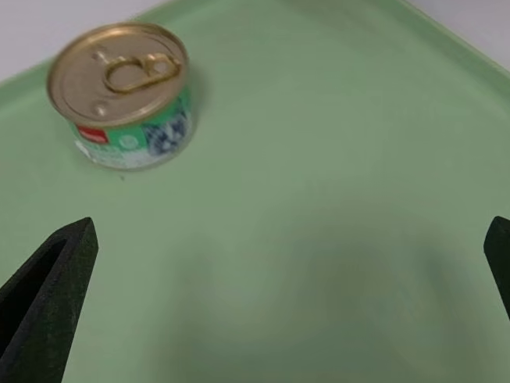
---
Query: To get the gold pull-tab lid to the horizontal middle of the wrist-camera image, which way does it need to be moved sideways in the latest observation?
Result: Right
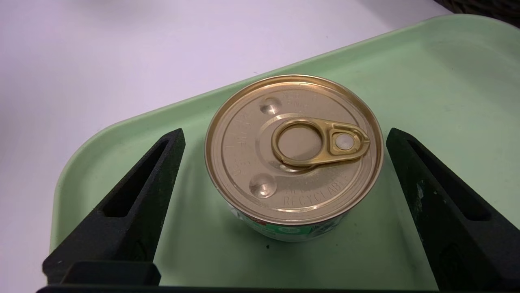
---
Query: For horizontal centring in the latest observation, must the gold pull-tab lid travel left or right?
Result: Left
